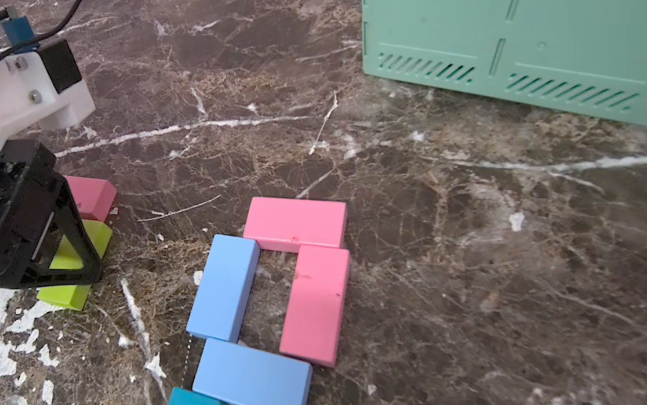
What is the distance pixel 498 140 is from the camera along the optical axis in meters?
0.274

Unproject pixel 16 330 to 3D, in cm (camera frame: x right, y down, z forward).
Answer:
(-22.1, 8.5, 23.6)

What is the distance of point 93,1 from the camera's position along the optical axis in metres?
0.427

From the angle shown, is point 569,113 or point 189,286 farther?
point 569,113

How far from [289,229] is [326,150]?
0.070m

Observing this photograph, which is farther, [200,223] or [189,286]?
[200,223]

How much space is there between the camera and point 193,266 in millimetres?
250

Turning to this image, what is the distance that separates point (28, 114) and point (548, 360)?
0.305 meters

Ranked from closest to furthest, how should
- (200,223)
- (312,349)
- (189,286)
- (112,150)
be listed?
1. (312,349)
2. (189,286)
3. (200,223)
4. (112,150)

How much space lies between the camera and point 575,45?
24.4 centimetres

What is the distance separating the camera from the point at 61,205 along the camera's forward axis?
0.652 ft

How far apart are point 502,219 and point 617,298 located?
6.0 centimetres

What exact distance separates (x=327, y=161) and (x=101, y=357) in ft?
0.641

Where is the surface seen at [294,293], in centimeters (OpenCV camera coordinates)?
(-1.8, 4.8, 22.0)

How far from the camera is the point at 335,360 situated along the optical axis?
8.13 inches

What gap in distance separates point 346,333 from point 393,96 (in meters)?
0.163

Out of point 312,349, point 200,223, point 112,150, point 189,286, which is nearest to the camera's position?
point 312,349

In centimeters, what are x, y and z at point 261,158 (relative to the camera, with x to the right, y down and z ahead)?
(-4.8, -3.0, 28.8)

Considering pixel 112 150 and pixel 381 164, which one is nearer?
pixel 381 164

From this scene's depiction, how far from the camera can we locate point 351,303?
0.229m

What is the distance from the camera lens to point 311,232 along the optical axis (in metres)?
0.237

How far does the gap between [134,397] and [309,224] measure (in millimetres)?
145

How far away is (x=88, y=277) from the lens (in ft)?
0.763
